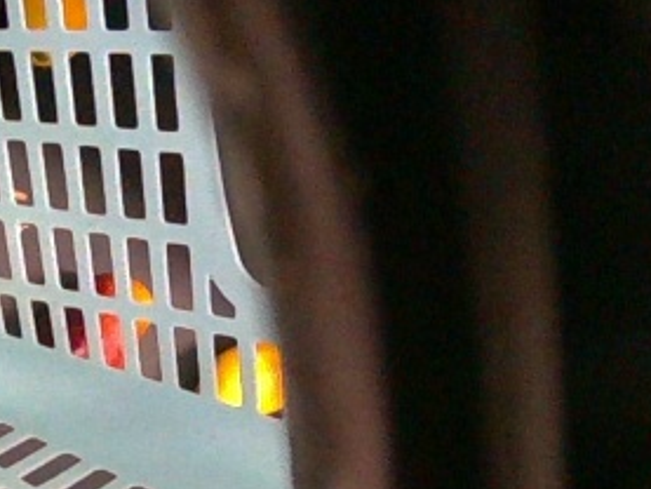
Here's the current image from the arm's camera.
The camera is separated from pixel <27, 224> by 0.31m.
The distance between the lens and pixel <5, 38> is 0.29m.
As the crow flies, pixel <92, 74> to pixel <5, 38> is 0.03m.
